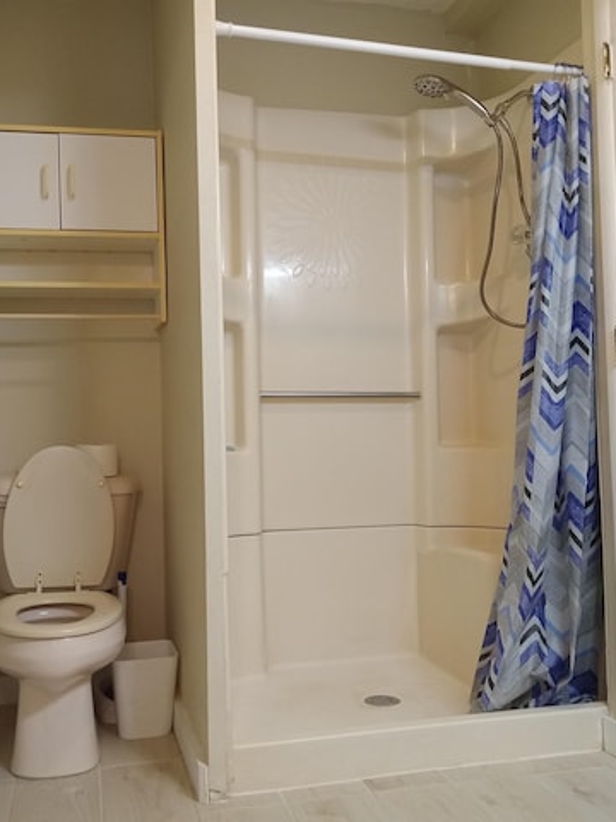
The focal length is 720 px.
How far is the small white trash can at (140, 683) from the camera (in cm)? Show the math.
Endpoints: (145, 640), (144, 739)
Actual size ≈ 31.1 cm
Size in the image = √((145 − 144)² + (739 − 640)²) = 99 px
Distance = focal length × actual size ÷ size in the image = 720 × 31.1 ÷ 99 = 226.2 cm
